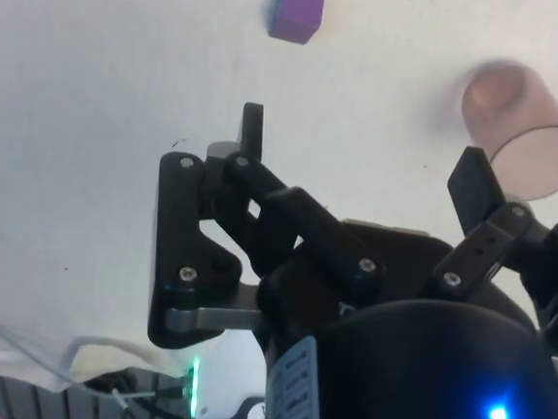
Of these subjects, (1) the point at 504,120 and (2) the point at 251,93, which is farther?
(2) the point at 251,93

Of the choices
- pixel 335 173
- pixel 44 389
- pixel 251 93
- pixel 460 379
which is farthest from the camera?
pixel 44 389

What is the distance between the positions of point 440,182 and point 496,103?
0.305 feet

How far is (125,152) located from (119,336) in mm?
276

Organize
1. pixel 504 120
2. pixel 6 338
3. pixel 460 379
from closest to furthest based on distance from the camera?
pixel 460 379 < pixel 504 120 < pixel 6 338

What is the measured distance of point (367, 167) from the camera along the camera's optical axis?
0.539 metres

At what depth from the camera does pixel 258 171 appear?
0.176 m

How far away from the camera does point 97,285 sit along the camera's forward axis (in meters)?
0.637

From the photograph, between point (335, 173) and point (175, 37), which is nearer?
point (175, 37)

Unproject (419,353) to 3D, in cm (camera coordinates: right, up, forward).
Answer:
(2.6, -2.7, 11.0)

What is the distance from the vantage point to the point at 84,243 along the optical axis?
593mm

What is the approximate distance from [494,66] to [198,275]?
0.403 m

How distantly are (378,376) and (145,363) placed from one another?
662 millimetres

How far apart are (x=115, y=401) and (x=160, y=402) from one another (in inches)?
2.35

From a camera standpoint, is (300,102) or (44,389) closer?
(300,102)

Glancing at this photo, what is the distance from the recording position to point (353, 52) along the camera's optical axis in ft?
1.517

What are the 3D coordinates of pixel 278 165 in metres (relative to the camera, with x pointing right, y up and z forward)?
(-0.001, 0.040, 0.534)

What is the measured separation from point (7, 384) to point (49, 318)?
0.165 meters

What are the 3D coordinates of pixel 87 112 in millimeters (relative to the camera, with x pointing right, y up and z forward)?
(-158, 80, 491)

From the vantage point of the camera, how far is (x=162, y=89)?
478 mm

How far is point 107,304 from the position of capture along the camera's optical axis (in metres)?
0.660

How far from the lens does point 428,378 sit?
0.106 m

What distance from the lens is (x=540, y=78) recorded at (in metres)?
0.478
